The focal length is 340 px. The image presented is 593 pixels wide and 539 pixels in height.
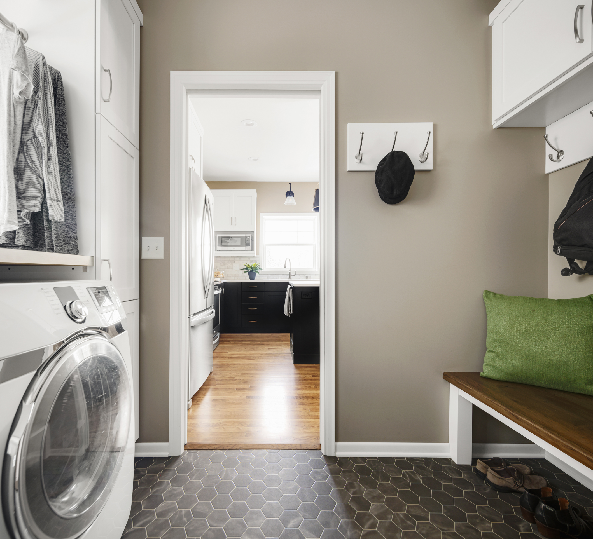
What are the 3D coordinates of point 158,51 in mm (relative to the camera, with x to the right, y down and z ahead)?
(-750, -1176, 1801)

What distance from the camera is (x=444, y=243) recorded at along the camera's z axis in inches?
73.7

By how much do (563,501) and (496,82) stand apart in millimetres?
1944

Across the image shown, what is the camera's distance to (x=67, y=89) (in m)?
1.33

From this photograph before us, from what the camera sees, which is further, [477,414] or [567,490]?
[477,414]

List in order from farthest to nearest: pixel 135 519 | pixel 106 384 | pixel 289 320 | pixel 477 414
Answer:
pixel 289 320
pixel 477 414
pixel 135 519
pixel 106 384

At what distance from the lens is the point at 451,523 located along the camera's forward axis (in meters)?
1.35

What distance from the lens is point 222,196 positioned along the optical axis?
5.78 metres

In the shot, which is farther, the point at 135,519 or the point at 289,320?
the point at 289,320

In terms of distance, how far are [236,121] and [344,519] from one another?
3.50 metres

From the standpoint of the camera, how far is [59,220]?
122 centimetres

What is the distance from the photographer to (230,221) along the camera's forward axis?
18.9 feet

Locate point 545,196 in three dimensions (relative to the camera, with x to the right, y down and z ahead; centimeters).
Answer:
(134, -39, 188)

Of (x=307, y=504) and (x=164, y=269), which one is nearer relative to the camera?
(x=307, y=504)

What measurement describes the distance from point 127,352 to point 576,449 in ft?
4.93

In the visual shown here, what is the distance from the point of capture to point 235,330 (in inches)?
208

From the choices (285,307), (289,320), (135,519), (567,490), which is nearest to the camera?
(135,519)

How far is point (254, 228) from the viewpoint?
577 centimetres

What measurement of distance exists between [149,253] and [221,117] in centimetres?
223

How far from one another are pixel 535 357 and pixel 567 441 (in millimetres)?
543

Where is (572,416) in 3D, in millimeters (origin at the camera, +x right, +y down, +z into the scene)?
(1040, 554, 1315)

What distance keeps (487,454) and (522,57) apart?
1993mm

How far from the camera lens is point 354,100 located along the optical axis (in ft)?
6.04
